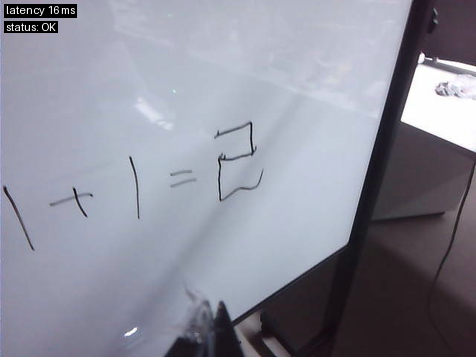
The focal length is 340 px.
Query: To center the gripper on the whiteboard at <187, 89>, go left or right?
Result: Left
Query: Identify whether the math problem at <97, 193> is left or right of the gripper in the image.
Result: Left
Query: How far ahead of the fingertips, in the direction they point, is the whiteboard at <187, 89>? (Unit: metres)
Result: 0.249 metres
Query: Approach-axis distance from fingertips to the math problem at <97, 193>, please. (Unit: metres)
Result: 0.192 metres
